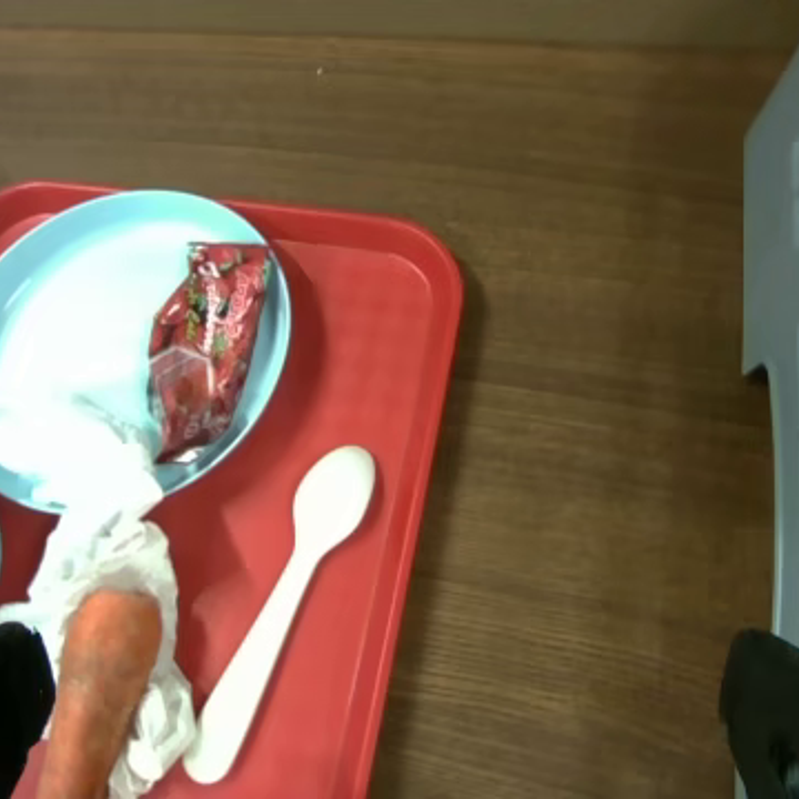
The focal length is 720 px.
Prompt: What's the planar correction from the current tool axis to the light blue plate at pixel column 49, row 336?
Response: 7.2 inches left, then 2.4 inches down.

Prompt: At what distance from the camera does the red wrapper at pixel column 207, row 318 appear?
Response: 14.3 inches.

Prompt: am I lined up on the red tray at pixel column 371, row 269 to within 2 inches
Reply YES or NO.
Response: YES.

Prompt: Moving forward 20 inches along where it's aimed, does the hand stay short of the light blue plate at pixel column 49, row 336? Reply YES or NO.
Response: NO.

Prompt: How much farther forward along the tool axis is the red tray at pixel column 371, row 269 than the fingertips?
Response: 12.1 inches.

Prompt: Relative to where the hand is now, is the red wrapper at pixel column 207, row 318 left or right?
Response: Left.

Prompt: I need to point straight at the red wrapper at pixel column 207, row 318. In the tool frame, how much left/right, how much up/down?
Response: 3.5 inches left, then 1.7 inches down.

